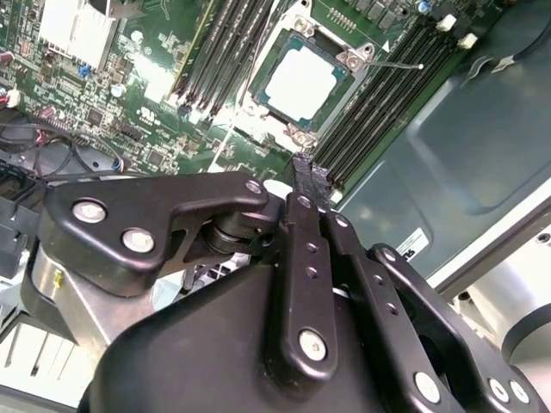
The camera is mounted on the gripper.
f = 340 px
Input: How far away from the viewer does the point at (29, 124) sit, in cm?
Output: 28.6 centimeters, roughly.
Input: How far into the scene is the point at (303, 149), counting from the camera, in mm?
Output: The point at (303, 149) sits about 287 millimeters away.
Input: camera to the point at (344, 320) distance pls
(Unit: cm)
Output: Depth: 8.4 centimeters.
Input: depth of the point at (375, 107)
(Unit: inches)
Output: Estimated at 10.5 inches.
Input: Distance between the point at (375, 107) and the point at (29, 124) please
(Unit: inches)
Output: My estimate is 11.3 inches.
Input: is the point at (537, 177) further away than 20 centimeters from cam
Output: Nope.
